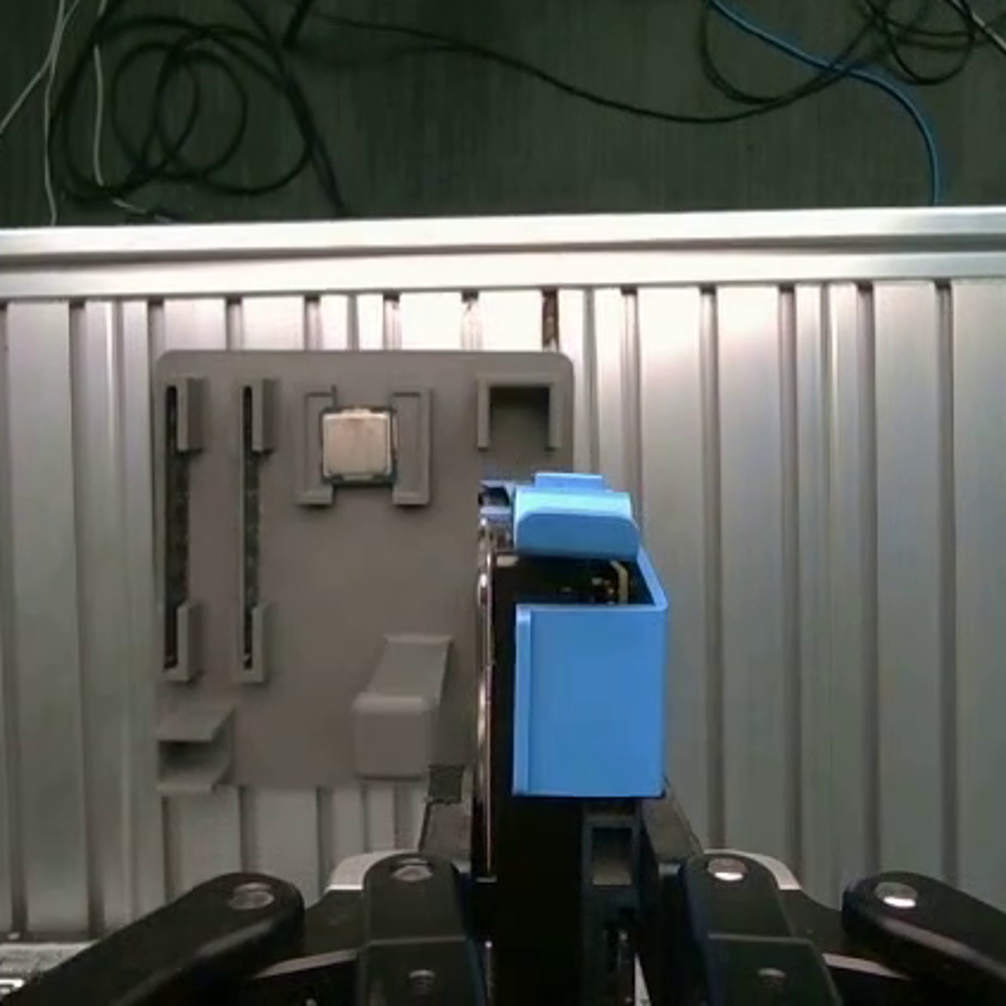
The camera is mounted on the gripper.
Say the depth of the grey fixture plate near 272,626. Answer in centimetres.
46.5 centimetres.

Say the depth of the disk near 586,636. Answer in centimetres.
12.0 centimetres.

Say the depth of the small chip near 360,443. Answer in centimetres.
45.5 centimetres.

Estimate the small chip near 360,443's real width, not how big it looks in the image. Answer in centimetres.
3.5 centimetres.

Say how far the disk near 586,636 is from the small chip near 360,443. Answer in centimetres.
34.5 centimetres.

